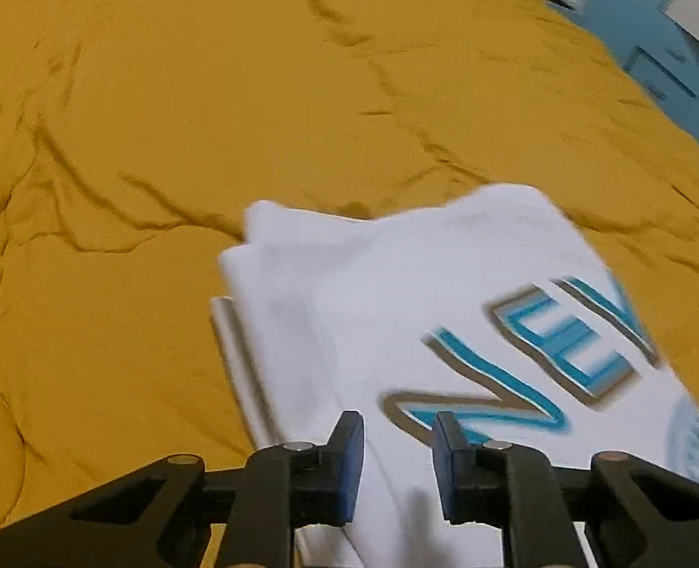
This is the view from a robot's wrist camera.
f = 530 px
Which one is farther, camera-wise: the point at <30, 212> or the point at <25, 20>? The point at <25, 20>.
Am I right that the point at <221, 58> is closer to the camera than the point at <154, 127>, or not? No.
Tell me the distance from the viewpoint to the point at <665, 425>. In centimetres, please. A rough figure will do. Approximately 25 cm.
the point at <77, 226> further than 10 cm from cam Yes.
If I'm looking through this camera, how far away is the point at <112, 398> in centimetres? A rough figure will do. Approximately 22 cm.
